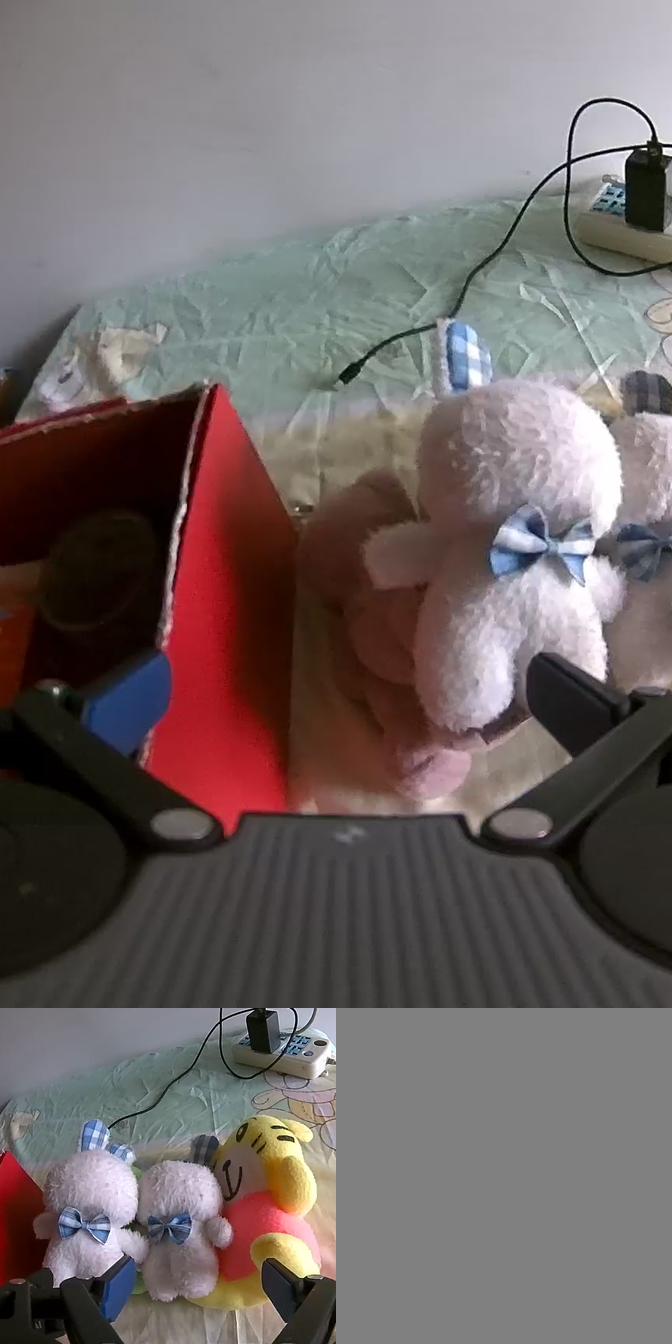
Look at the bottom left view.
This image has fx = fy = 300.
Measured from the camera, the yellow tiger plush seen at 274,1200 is 22.4cm away.
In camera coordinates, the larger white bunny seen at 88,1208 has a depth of 21.8cm.
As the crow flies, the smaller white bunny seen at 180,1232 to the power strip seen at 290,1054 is 35.6cm.
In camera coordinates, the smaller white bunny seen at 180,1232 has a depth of 23.1cm.
